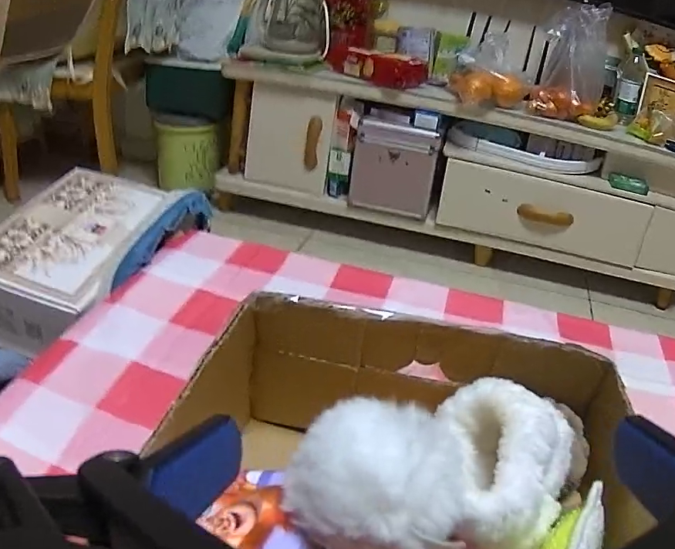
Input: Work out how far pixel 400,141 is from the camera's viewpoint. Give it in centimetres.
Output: 126.9cm
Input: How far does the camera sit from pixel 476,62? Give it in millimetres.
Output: 1237mm
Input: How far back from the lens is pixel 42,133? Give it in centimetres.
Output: 180.0cm
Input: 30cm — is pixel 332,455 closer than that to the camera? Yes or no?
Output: yes
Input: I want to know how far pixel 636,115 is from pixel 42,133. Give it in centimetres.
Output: 185.4cm
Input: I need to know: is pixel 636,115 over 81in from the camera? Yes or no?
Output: no
